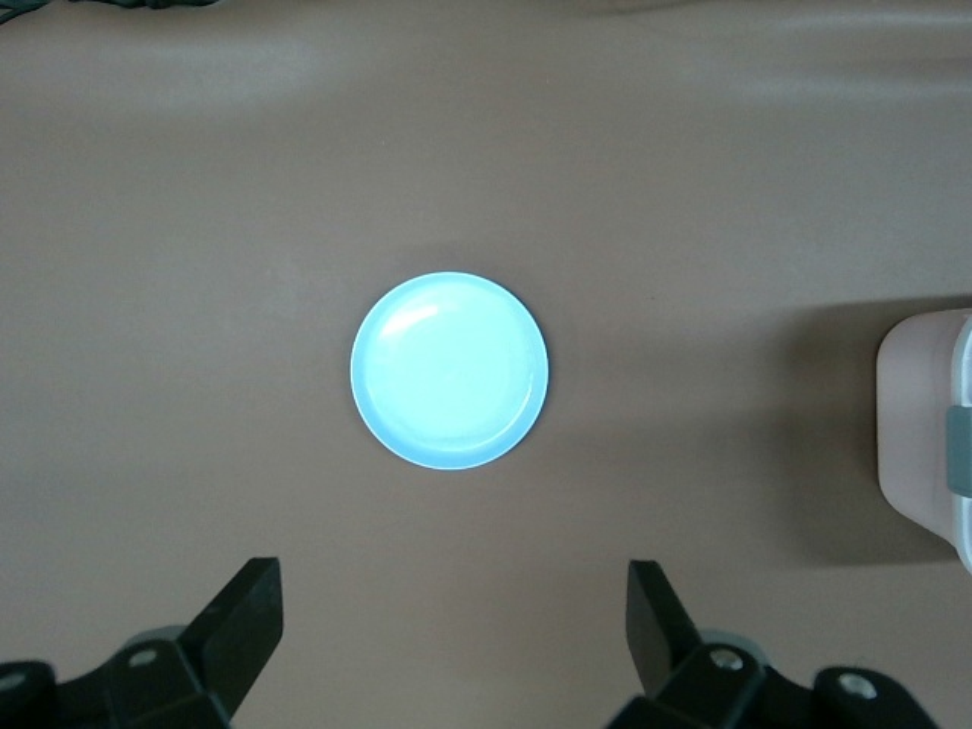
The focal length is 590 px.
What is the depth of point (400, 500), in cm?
57.7
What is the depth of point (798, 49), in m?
0.539
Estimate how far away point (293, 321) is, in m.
0.567
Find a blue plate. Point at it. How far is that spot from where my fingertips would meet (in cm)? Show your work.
Where the fingertips would meet: at (453, 593), depth ≈ 16.4 cm
Blue plate: at (450, 368), depth ≈ 56.2 cm
Forward = object depth − fingertip depth = 56.2 − 16.4 = 39.8 cm
Right of the fingertips ≈ -2.8 cm
Down from the fingertips ≈ -6.5 cm
Straight-line distance = √(forward² + right² + down²) = √(39.8² + (-2.8)² + (-6.5)²) = 40.4 cm
